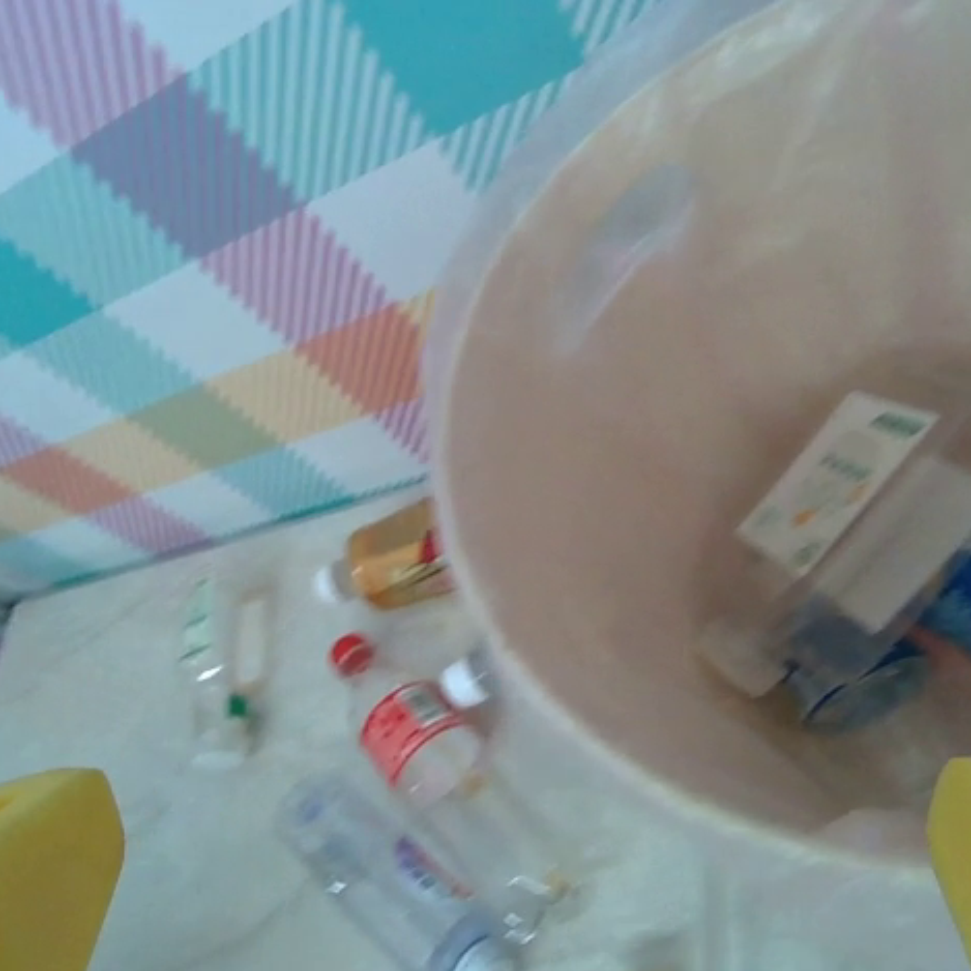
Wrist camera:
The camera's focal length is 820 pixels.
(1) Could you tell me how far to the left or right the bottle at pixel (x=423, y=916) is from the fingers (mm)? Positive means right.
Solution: -50
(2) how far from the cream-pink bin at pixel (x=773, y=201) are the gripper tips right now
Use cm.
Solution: 28.4
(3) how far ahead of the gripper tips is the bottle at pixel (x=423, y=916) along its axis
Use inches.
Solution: 9.2
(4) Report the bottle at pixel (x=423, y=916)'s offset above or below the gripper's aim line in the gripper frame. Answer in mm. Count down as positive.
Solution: 335
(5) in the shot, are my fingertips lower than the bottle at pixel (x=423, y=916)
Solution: no
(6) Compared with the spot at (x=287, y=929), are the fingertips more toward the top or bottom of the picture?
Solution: top
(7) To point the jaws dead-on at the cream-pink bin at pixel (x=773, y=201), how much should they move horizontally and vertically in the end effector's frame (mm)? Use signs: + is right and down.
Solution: (99, -38)
